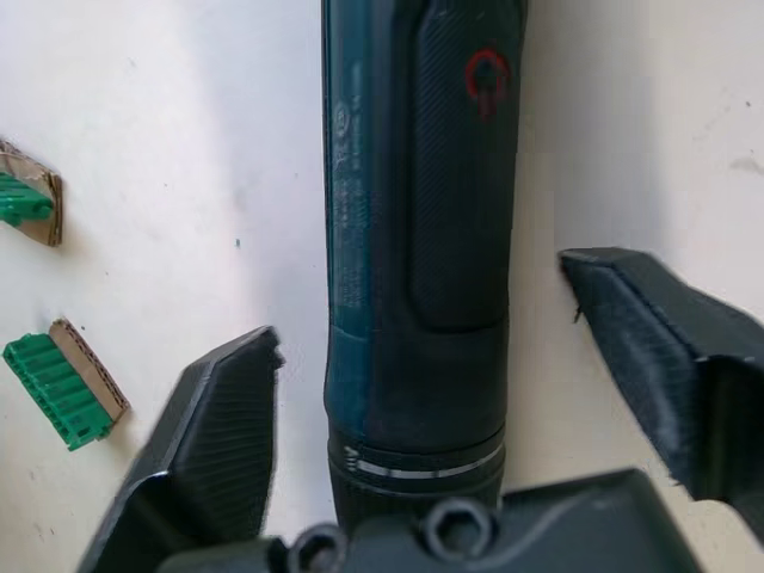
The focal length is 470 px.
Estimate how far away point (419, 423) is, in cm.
9.2
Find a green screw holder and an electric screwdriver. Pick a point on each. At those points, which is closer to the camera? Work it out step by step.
Green screw holder: at (51, 381), depth ≈ 18.1 cm
Electric screwdriver: at (423, 72), depth ≈ 7.4 cm
Comparison: 7.4 < 18.1
Answer: electric screwdriver
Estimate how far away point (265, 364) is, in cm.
10.1
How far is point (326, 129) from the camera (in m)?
0.088
